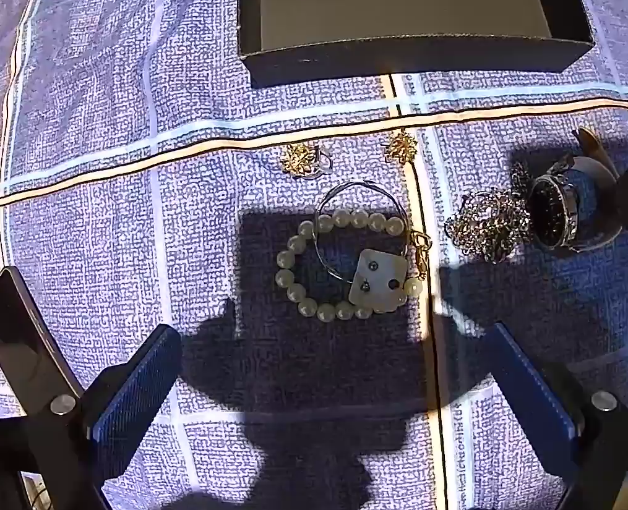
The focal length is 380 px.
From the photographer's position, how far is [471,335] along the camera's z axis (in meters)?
0.193

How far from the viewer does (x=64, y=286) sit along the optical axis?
222mm

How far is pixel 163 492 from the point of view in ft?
0.699

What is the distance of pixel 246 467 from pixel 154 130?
0.704 ft

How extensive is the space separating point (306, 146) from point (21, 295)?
0.776 feet

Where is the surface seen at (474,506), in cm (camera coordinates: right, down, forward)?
(9.6, 16.2, 18.5)

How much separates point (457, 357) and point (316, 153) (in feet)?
0.450

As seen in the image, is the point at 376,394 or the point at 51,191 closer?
the point at 376,394

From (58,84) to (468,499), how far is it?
404 millimetres

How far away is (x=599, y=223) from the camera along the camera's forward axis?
162 mm

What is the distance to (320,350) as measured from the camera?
0.664 feet

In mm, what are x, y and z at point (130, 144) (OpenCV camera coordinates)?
(-120, -68, 218)

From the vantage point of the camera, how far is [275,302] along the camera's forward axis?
0.674 feet

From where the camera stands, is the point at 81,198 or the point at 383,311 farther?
the point at 81,198

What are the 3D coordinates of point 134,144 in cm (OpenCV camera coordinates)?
(-11.6, -6.8, 21.7)

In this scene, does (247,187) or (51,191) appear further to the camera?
(51,191)

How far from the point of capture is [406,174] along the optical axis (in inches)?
7.85

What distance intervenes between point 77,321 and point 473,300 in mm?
249

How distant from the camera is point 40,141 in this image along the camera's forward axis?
0.739 feet

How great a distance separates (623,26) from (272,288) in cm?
31.4

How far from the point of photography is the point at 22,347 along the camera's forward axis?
221 millimetres
